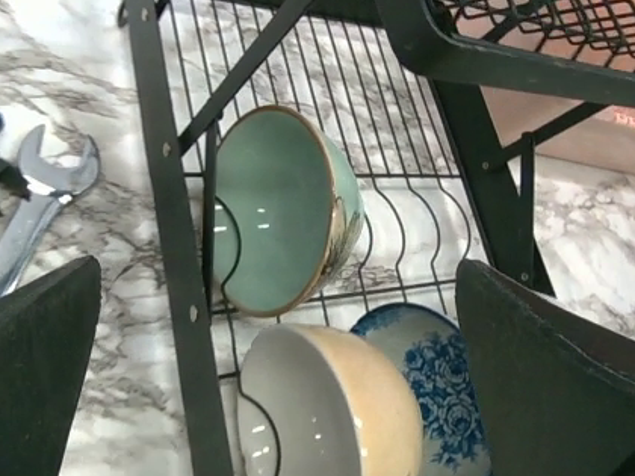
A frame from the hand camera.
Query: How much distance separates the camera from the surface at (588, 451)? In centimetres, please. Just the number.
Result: 8.5
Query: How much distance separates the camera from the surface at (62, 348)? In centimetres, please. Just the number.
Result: 12.6
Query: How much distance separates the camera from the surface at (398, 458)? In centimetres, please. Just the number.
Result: 27.4
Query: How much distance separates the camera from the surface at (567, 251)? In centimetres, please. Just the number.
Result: 60.1
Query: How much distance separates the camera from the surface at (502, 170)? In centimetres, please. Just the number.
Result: 48.1
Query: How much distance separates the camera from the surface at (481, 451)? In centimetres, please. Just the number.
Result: 35.4
